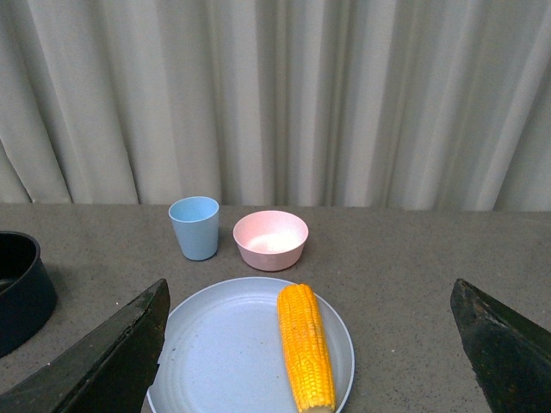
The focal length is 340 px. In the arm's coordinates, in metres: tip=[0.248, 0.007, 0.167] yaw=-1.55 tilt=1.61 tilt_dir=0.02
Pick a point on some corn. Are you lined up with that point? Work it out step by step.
Corn: at (301, 326)
Where the gripper would land, going straight down: below the picture
Offset right in the picture ≈ 0.015 m
Offset up in the picture ≈ 0.191 m
Picture right, in the arm's axes = (cos(yaw), sin(yaw)) = (cos(-1.55), sin(-1.55)) = (0.021, -1.000)
Picture up, in the arm's axes = (-sin(yaw), cos(yaw)) = (1.000, 0.021)
Move = offset right × picture right + offset up × picture up = 0.015 × (0.021, -1.000) + 0.191 × (1.000, 0.021) = (0.191, -0.011) m
Goal = tip + move = (0.248, 0.007) + (0.191, -0.011) = (0.439, -0.004) m
Distance to move = √(0.191² + (-0.011)²) = 0.191 m
Lined up (within 0.02 m)? 0.191 ≥ 0.02, so no
